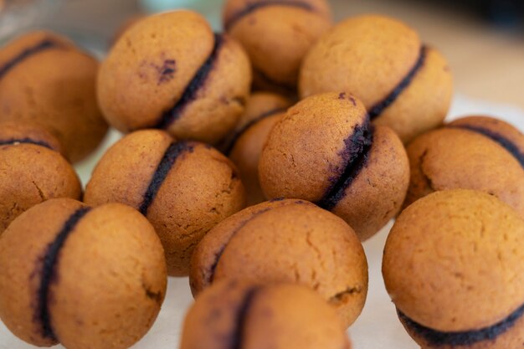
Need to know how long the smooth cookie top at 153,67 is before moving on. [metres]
about 0.029 m

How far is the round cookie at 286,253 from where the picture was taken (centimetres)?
about 15.2 cm

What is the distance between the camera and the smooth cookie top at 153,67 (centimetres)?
about 18.7 cm

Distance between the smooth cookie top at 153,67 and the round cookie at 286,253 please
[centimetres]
about 5.6 cm

